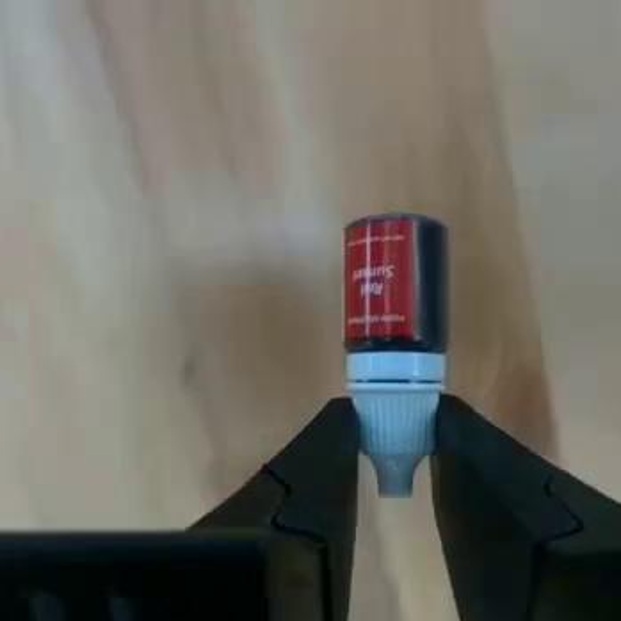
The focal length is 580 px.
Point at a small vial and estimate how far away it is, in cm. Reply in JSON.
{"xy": [395, 241], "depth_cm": 9.6}
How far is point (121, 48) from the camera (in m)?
0.118
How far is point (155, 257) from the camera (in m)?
0.126
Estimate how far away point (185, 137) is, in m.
0.121
